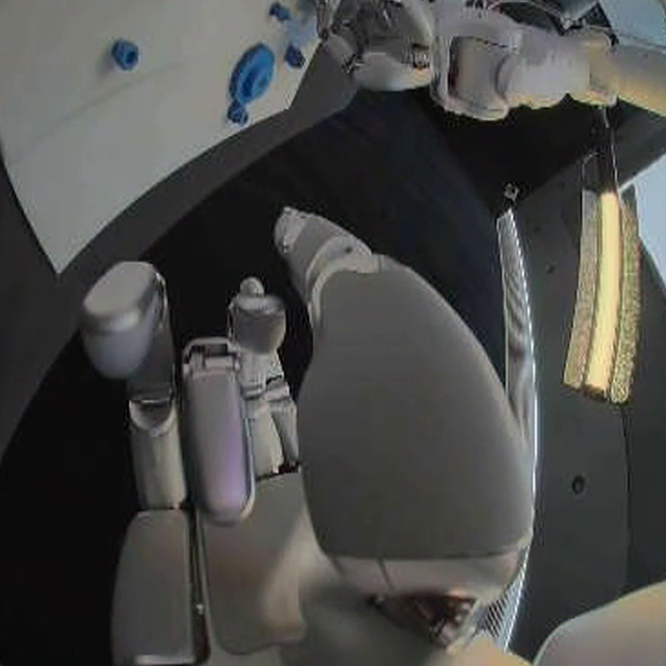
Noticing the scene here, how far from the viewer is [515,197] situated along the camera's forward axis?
200.7 centimetres

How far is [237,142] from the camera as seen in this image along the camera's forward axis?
0.321 meters

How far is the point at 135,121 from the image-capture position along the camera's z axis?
4.91 inches

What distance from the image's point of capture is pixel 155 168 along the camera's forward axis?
0.186 m

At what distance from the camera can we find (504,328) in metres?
1.491

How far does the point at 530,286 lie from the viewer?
1.488m

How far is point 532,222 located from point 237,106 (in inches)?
99.58

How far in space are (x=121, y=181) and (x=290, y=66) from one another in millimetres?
233

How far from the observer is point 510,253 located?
179.1 cm

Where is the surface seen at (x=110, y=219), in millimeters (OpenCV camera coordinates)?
(-211, -86, 164)

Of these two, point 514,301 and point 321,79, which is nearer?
point 321,79

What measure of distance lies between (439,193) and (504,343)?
90.5 cm

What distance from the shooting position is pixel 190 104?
16.9 cm

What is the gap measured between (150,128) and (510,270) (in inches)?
89.35

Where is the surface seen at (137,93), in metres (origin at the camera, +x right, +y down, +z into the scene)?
(-0.139, -0.138, 0.108)

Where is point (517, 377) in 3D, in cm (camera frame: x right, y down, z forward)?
(113.5, 22.2, 126.2)

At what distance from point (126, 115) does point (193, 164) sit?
0.161 m

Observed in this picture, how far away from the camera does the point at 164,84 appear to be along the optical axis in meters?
0.126

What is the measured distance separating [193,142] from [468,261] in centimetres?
155.8
